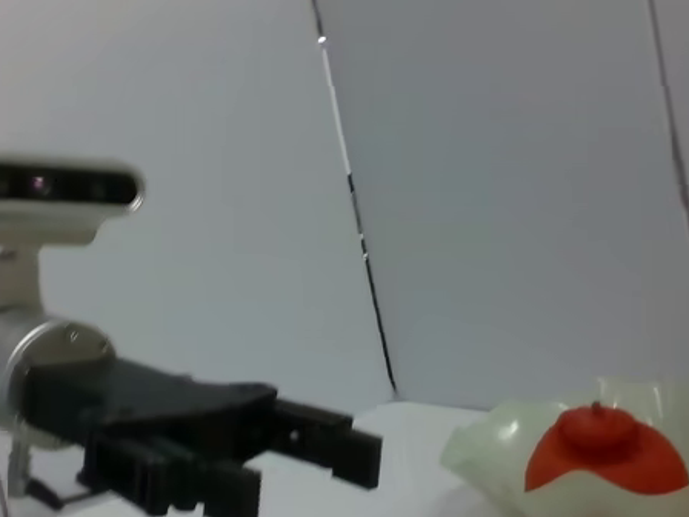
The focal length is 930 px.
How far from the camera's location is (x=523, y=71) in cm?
74.5

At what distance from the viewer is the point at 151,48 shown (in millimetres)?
886

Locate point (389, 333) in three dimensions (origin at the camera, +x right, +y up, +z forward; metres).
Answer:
(0.048, -0.079, 0.983)

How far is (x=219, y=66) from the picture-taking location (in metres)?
0.917

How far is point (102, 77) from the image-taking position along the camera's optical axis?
2.835 ft

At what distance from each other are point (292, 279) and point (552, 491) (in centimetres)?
51.4

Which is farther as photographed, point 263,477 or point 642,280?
point 263,477

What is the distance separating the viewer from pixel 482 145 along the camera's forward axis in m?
0.803

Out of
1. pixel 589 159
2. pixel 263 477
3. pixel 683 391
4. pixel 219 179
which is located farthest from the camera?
pixel 219 179

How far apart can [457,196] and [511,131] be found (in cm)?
9.4

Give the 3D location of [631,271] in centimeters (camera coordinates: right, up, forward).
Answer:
(21.2, -1.0, 69.9)

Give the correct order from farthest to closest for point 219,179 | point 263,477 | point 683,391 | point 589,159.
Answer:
point 219,179
point 263,477
point 589,159
point 683,391

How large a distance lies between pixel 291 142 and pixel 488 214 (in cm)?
23.8

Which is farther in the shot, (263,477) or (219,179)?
(219,179)

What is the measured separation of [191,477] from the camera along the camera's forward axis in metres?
0.351

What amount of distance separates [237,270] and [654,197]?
41.6 centimetres

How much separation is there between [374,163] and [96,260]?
11.44 inches

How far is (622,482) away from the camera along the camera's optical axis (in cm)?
49.5

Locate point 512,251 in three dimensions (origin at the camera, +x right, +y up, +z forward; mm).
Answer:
(144, 6, 801)

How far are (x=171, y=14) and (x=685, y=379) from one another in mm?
570

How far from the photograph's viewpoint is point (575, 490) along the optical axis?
0.462 m

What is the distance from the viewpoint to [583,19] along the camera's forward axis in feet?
2.250

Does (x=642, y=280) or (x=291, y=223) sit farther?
(x=291, y=223)
